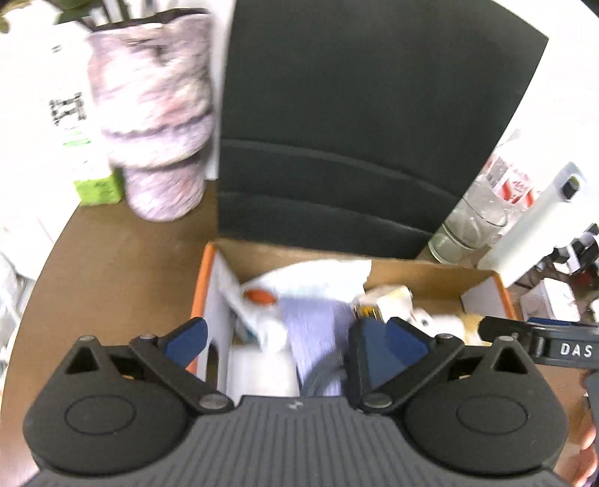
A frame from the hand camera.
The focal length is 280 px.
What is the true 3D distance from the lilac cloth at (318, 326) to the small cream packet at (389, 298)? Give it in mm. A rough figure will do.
~81 millimetres
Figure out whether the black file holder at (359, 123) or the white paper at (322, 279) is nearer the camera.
The black file holder is closer to the camera.
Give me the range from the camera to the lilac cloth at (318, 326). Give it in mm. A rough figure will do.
Somewhere near 219 millimetres.
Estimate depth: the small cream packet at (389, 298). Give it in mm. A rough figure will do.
The depth is 255 millimetres.
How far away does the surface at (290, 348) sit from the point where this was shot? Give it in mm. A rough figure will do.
That's 206 millimetres.
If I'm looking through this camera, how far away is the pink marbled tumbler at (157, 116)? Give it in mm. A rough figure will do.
About 202 millimetres.
